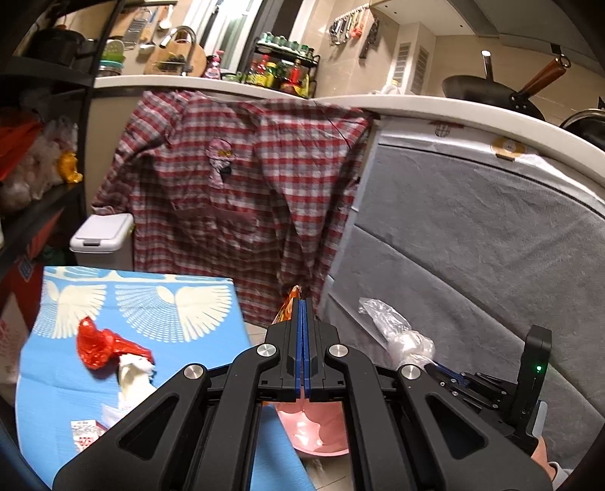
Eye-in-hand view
The point at x=223, y=59 is more remote from the camera than the point at x=267, y=310 by 19 cm.
The distance from the camera to the point at x=385, y=62 is 85 cm.
The depth of the point at x=425, y=305 exceeds that of the point at x=212, y=395 by 29 cm.
The z-distance from the camera to the point at x=291, y=235 is 61 cm.
The photo places the point at x=407, y=135 at a depth of 40 cm.
